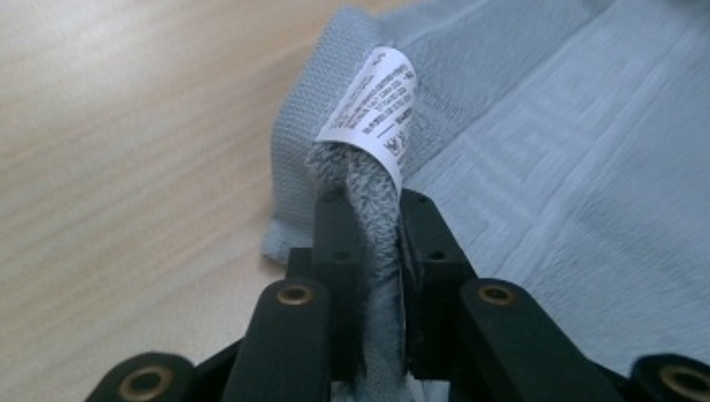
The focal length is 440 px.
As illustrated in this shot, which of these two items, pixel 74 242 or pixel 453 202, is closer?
pixel 74 242

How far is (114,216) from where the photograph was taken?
0.115m

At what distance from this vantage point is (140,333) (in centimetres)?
10.2

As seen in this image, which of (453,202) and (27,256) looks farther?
(453,202)

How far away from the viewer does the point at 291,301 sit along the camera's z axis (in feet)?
0.228

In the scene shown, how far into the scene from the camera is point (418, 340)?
0.079 meters

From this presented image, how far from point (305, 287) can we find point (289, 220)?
4.5 cm

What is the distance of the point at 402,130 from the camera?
0.106 metres

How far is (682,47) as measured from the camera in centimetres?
22.4

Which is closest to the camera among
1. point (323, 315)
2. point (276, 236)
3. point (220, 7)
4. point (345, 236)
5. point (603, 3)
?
point (323, 315)

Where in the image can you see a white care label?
(374,110)

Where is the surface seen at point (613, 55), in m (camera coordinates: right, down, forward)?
(0.121, -0.068, 0.213)

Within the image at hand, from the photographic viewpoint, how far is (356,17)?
5.38 inches

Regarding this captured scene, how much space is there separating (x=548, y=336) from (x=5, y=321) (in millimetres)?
113

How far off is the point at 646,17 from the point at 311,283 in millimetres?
242

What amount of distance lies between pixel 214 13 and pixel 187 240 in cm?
9.6

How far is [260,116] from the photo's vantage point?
14.4 cm

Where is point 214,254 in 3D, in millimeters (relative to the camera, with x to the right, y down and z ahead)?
(-38, 14, 117)
